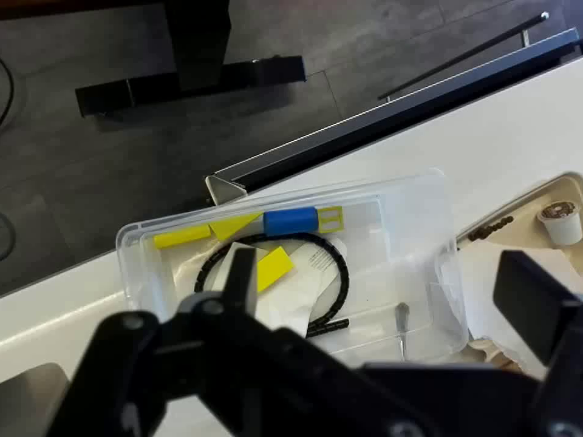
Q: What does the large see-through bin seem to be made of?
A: Clear plastic
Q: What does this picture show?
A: A view down past dark gripper parts onto a white surface, where a clear bin holds a black cord, papers, and yellow and blue items, with a beige tray to the right and a dark grey floor beyond.
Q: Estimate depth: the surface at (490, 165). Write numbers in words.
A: six hundred three millimetres
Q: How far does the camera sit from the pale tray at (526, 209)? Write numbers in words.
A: six hundred three millimetres
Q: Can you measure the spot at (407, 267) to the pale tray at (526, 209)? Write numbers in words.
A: one hundred eighty-three millimetres
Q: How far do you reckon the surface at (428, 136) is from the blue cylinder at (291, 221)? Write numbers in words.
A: two hundred twenty millimetres
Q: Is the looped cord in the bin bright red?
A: No, the looped cord is black.
